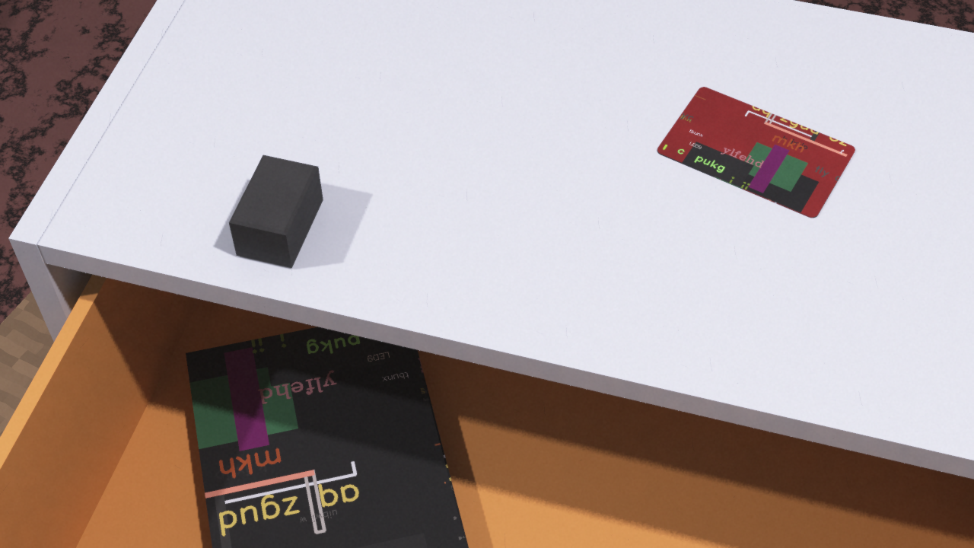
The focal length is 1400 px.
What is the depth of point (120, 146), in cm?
70.2
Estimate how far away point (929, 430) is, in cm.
60.1
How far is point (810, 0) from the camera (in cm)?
254.5
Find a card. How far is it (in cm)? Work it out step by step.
Pixel: (757, 151)
Endpoints: (678, 117), (835, 183)
Size in pixels = √((835 − 678)² + (183 − 117)²) = 170 px
True size ≈ 8.6 cm
Depth = focal length × true size ÷ size in pixels = 1400 × 8.6 ÷ 170 = 70.8 cm
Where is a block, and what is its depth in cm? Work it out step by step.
Pixel: (276, 211)
Endpoints: (254, 259), (298, 162)
Size in pixels = √((298 − 254)² + (259 − 162)²) = 107 px
True size ≈ 5.0 cm
Depth = focal length × true size ÷ size in pixels = 1400 × 5.0 ÷ 107 = 65.4 cm
